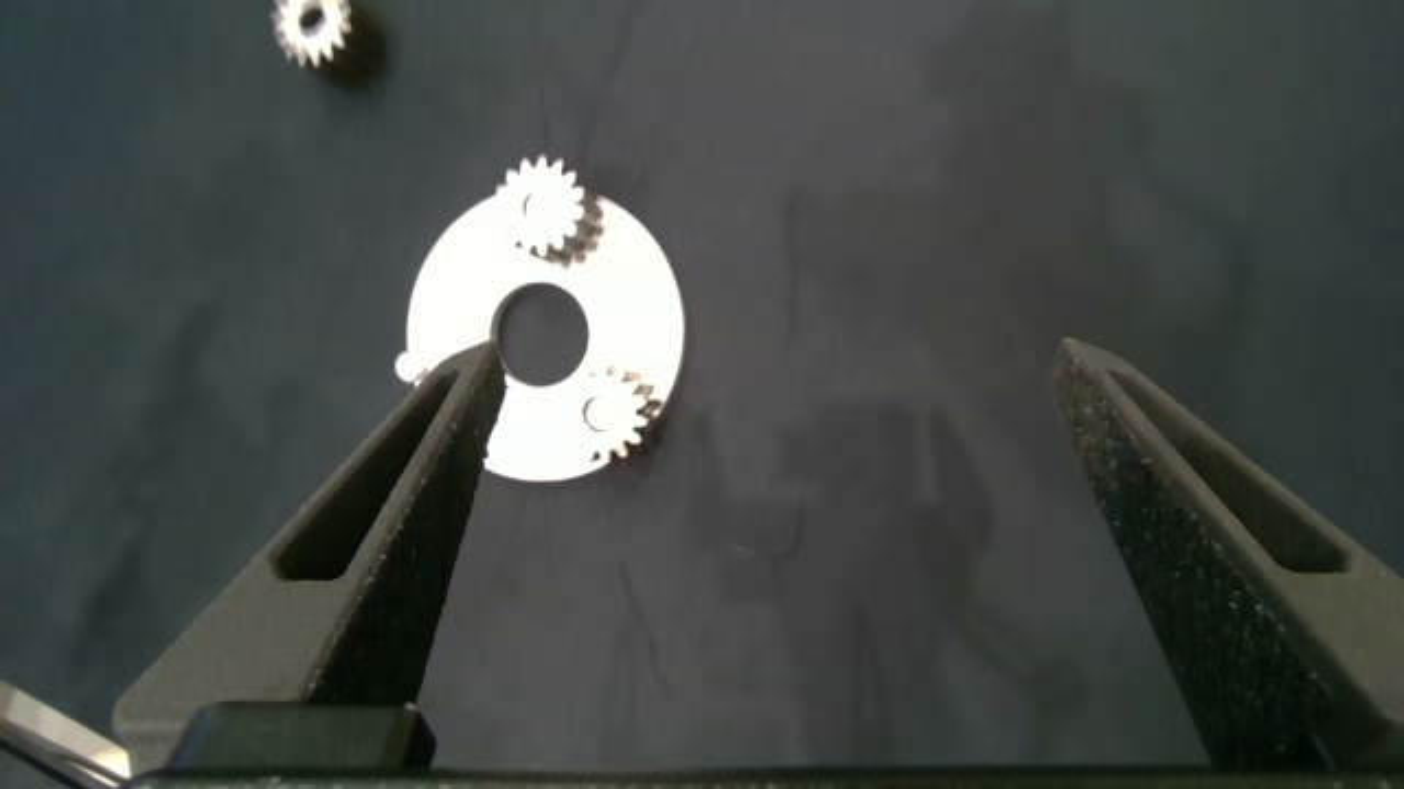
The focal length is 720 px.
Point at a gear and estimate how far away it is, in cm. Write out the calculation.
Pixel: (549, 204)
Opposite edges: (515, 171), (583, 254)
Size in pixels = √((583 − 515)² + (254 − 171)²) = 107 px
True size ≈ 4.5 cm
Depth = focal length × true size / size in pixels = 720 × 4.5 / 107 = 30.3 cm
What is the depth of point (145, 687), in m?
0.07
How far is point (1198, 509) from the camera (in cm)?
8.5
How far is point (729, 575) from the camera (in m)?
0.33
